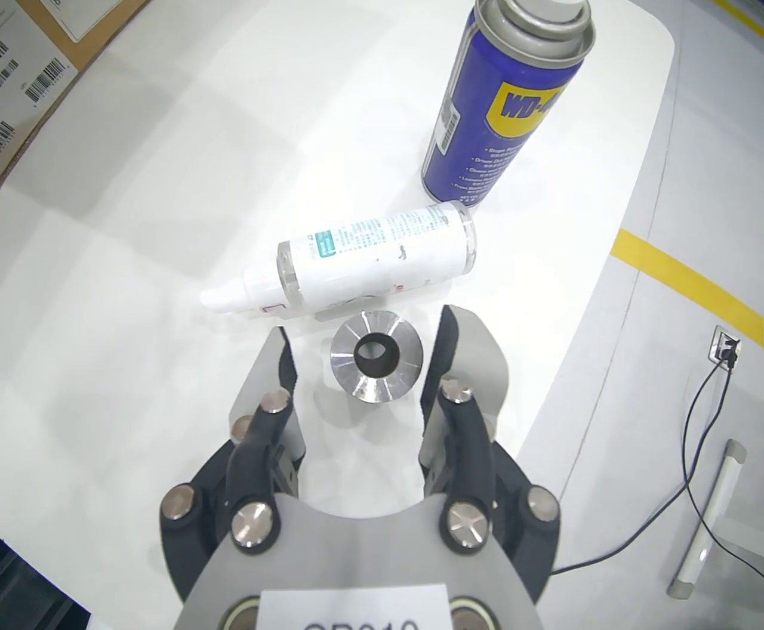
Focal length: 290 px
Of the blue spray can and the white table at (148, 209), the one with the larger depth is the white table.
In this image, the depth of the white bottle is roughly 12.9 cm.
Tip to tip, the white bottle measures about 13.7 cm.
The true width of the white bottle is 3.5 cm.
